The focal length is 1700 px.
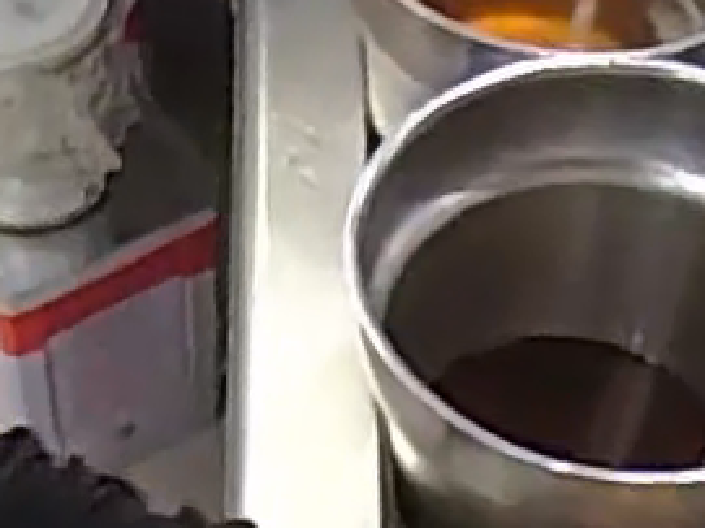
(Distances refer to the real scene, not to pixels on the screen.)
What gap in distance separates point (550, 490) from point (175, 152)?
0.993m

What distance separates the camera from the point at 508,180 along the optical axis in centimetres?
84.8

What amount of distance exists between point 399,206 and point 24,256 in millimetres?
746

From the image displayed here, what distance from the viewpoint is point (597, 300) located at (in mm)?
898

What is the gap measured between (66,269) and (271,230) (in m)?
0.567

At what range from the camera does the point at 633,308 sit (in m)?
0.891

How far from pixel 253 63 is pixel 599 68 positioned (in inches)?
13.03

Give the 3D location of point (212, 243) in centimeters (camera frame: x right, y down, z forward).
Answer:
(-13.0, -1.9, 157.7)

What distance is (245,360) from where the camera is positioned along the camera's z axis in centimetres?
101.8

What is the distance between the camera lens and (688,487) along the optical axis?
0.682m

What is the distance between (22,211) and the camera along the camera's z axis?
4.883ft

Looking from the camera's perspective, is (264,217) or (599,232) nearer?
(599,232)

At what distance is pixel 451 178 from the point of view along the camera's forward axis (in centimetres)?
84.5

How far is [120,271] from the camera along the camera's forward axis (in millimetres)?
1538

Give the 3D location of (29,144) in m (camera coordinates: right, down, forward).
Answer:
(-0.271, -0.101, 1.419)

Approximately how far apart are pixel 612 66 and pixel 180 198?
0.861 meters

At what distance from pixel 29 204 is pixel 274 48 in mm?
441

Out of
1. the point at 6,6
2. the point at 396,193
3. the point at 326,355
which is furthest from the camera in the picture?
the point at 6,6

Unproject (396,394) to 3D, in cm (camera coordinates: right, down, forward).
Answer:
(1.9, 5.6, 73.8)

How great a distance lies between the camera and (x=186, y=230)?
60.01 inches

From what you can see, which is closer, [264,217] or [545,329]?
[545,329]

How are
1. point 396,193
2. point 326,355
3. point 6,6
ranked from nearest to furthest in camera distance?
point 396,193 → point 326,355 → point 6,6
